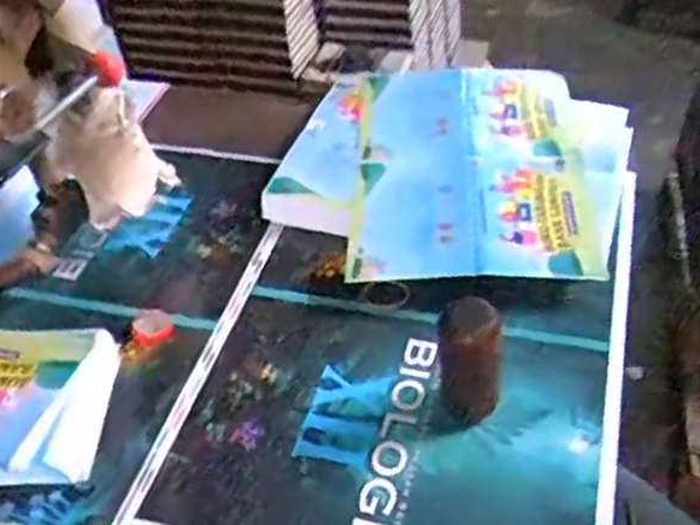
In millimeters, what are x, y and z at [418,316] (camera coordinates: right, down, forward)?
(56, 44, 640)

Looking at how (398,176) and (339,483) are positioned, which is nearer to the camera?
(339,483)

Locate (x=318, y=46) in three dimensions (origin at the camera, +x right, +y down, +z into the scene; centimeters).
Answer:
(-7.1, -49.7, 181.3)

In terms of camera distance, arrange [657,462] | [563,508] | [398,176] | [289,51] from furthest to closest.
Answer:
[289,51], [657,462], [398,176], [563,508]

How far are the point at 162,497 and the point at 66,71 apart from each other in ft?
1.09

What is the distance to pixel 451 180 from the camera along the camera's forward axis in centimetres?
71.9

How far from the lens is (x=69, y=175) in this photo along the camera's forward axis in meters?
0.68

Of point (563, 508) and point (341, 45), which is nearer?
point (563, 508)

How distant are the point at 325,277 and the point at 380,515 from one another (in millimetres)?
236

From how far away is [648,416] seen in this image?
1268 mm

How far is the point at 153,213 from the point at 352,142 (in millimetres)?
204

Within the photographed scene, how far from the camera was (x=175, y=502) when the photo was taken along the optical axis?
1.803 ft

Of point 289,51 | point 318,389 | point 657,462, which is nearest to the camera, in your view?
point 318,389

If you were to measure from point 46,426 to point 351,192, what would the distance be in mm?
330

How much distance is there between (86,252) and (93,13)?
0.27 metres

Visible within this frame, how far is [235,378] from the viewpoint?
61.9cm

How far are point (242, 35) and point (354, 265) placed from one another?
4.266ft

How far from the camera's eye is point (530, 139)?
29.28 inches

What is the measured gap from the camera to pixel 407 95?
2.699ft

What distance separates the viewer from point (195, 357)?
64.8cm

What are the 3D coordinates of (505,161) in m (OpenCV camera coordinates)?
(0.144, -0.094, 0.722)

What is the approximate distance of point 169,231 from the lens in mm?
750

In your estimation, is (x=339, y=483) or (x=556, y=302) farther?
(x=556, y=302)
